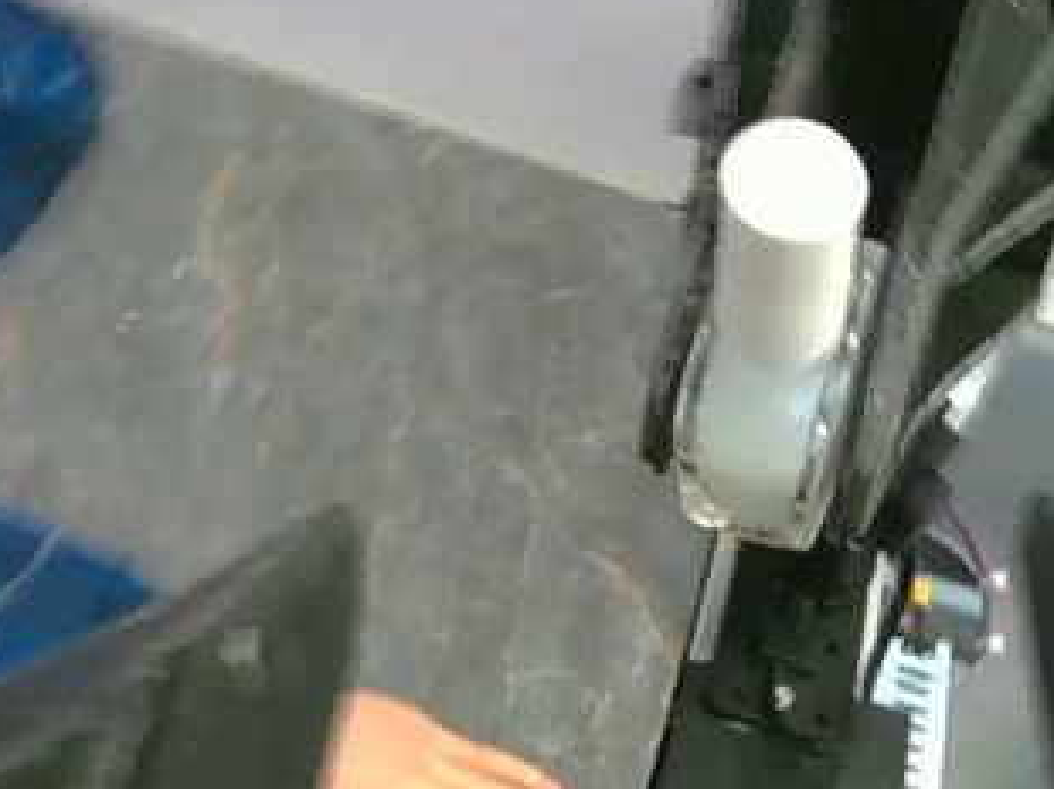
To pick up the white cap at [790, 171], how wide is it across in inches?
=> 0.6 inches.
